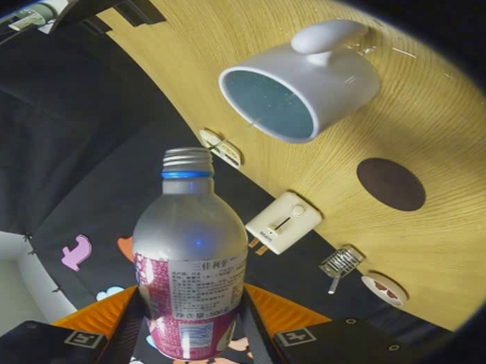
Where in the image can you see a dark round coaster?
[390, 185]

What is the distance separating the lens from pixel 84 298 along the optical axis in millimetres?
791

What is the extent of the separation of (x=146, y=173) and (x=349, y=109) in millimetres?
954

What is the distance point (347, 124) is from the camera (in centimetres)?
17.5

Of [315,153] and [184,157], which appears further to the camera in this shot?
[315,153]

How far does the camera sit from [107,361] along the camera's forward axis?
47 mm

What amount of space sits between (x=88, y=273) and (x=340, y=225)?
1.09 meters

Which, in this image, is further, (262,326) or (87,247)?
(87,247)

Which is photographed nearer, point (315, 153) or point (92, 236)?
point (315, 153)

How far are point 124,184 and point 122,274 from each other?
473 mm

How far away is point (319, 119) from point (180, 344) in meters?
0.15

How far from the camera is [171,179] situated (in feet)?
0.35

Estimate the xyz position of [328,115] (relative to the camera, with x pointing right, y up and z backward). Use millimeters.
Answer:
(37, 32, -89)

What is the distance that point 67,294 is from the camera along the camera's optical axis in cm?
79.7

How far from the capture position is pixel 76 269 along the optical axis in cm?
83.4

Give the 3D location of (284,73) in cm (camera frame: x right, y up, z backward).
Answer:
(1.9, 4.8, -7.9)

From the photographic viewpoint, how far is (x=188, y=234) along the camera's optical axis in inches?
3.72

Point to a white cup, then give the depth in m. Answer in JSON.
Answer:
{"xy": [299, 84], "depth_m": 0.079}

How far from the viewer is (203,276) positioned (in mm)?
94
